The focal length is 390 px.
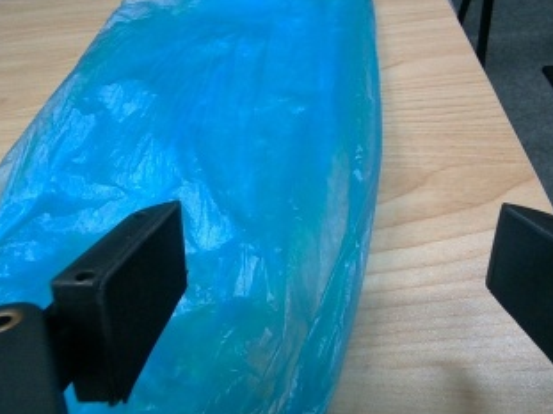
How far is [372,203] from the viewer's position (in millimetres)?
155

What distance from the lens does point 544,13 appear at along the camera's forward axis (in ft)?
4.804

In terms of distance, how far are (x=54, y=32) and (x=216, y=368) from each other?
0.375 m

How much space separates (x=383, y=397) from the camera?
10.8 cm

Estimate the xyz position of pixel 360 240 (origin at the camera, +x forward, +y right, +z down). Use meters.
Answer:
(0.143, 0.031, 0.013)

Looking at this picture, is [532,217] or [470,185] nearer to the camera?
[532,217]

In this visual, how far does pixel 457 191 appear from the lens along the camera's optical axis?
6.02 inches

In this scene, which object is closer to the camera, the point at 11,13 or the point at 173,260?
the point at 173,260

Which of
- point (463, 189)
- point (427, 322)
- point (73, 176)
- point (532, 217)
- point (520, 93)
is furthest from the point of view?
point (520, 93)

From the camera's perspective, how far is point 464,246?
0.446 feet

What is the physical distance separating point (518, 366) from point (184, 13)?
0.307 meters

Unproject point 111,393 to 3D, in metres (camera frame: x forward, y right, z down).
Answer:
(0.069, -0.029, 0.032)

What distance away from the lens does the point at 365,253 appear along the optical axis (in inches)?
5.53

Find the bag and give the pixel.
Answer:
(216,171)

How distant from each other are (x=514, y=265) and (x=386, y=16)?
0.240 metres

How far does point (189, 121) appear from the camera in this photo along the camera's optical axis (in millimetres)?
208

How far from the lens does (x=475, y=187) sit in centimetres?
15.3

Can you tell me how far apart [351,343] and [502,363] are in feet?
0.143
